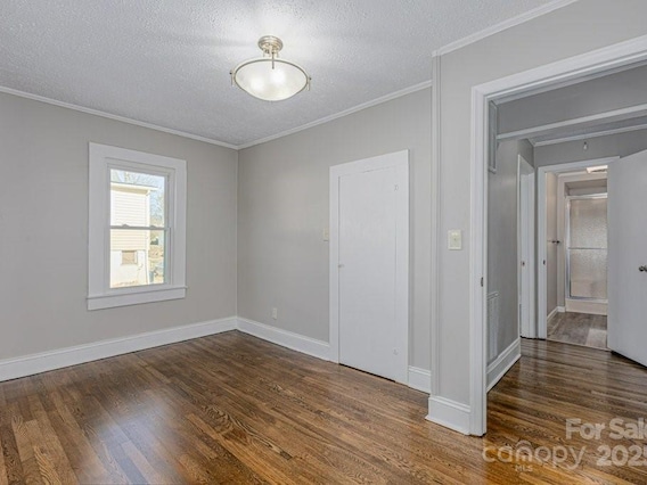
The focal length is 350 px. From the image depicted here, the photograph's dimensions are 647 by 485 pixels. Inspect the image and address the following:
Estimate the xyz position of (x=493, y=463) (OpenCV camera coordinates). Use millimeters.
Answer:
(939, 1223, 1949)

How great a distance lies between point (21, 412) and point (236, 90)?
2.96 meters

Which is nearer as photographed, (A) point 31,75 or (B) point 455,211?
(B) point 455,211

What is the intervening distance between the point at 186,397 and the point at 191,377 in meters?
0.42

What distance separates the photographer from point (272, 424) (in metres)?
2.36

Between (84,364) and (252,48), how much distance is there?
3.32m

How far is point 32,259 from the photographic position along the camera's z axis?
3.20 meters

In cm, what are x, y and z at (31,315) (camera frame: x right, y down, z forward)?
(-269, 67, 319)

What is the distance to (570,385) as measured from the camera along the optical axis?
302 cm

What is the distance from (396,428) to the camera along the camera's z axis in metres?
2.32

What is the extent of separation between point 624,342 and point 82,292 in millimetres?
5663

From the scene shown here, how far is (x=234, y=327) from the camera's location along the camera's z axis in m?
4.82

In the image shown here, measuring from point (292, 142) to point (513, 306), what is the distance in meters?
3.02

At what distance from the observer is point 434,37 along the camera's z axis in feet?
7.50

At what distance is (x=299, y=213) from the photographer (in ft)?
13.4

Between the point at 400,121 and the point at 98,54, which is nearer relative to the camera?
the point at 98,54

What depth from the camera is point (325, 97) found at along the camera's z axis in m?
3.21

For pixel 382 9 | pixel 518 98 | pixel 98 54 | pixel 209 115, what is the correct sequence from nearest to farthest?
1. pixel 382 9
2. pixel 98 54
3. pixel 518 98
4. pixel 209 115

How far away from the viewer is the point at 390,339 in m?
3.19

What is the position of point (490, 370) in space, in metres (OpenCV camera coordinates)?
(1.41, 1.09, 2.99)

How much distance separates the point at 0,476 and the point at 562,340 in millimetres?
5343

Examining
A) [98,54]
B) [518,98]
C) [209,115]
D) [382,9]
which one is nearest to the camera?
[382,9]

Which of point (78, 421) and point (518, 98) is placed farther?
point (518, 98)
